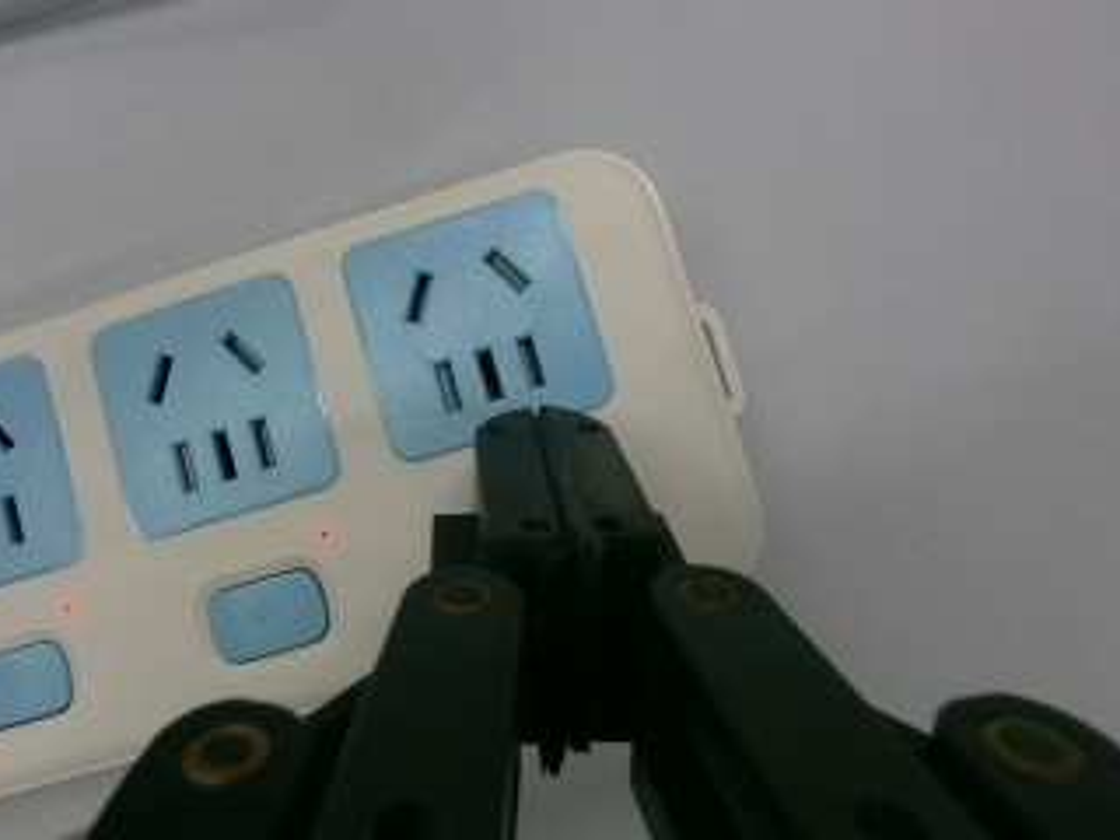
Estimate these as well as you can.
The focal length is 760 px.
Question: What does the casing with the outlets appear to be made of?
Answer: It looks like it is made of hard plastic.

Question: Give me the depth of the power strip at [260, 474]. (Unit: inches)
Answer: 4.5

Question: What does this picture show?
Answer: A dark gripper is held over a cream power strip with blue outlets and switches, lying on a pale surface.

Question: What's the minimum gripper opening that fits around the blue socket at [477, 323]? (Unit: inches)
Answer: 1.4

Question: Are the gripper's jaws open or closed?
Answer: Closed, or nearly so

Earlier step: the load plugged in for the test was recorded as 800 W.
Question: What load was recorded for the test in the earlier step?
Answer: The recorded load was 800 W.

